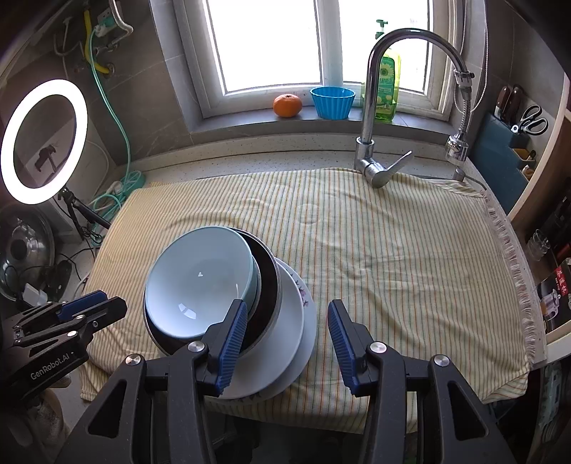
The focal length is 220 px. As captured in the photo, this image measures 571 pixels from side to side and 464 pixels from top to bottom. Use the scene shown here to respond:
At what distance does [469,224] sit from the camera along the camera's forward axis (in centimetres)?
31.5

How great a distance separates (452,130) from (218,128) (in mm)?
675

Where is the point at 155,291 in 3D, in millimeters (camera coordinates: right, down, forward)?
(-122, 40, 176)

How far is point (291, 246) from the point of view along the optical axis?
0.326m

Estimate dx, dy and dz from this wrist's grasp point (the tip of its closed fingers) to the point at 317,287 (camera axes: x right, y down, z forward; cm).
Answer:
(4.0, 1.6, 15.9)

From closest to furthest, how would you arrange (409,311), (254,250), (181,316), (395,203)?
(181,316) < (254,250) < (409,311) < (395,203)

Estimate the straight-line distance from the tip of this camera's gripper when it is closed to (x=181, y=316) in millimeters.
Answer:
104

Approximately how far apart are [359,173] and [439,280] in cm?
25.6

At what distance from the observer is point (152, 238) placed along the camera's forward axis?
369mm

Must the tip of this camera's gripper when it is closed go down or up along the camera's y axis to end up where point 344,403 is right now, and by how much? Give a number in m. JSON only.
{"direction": "down", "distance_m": 0.144}

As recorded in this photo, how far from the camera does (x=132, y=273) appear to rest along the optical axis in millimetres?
330

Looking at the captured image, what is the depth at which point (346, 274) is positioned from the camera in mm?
294

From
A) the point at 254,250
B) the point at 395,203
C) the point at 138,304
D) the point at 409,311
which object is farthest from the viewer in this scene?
the point at 395,203

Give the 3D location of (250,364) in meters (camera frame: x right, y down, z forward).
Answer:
(-0.034, 0.111, 0.188)

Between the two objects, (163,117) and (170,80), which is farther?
(163,117)

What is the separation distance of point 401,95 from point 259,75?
42.8 centimetres

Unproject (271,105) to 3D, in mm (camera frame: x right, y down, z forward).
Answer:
(-46, -410, 541)

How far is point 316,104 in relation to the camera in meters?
0.449

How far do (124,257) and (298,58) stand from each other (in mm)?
657

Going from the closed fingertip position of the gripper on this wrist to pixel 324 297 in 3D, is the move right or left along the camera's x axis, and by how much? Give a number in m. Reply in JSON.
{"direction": "right", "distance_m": 0.048}

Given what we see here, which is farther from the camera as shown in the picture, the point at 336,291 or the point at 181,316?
the point at 336,291

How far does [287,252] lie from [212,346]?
247 mm

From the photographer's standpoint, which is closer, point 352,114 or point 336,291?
point 336,291

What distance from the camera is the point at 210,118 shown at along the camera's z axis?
1.847 ft

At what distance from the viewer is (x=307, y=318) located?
24.0cm

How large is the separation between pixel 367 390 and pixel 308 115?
1.908ft

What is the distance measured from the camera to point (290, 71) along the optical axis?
0.481 m
